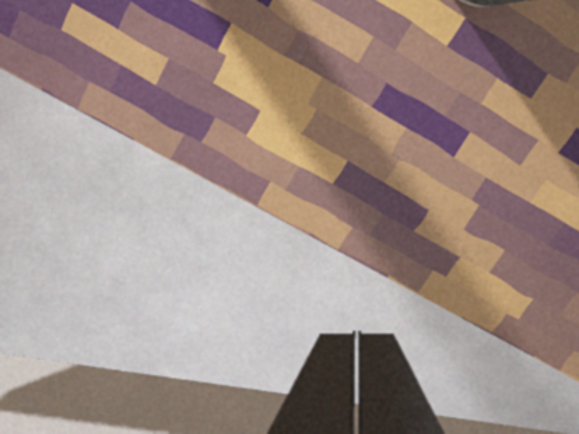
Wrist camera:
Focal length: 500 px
which direction should the robot hand go, and how much, to face the spot at (427, 6) straight on
Measure in millimetres. Leave out the unit. Use signs: + is right and up.
Answer:
(47, 77)
How far should the hand move laterally to line up with the spot at (56, 301)? Measure in millimetres. Leave out the unit. Use signs: + is right.
Answer:
-238
In which direction and by how much should the end effector translate sideways to align with the spot at (348, 230)? Measure in millimetres. Leave out the unit. Count right as positive.
Answer:
-7
How far must you still advance to be level with the spot at (427, 6)? Measure in millimetres. Leave out the unit.
Answer:
266
how far in front of the tool tip is the spot at (348, 230), along the approach
Measure in millimetres. Leave out the unit.
Answer:
261
how far forward along the gripper's pointing direction is the spot at (56, 301) relative to the finger tips
Measure in millimetres. Leave out the unit.
Answer:
254
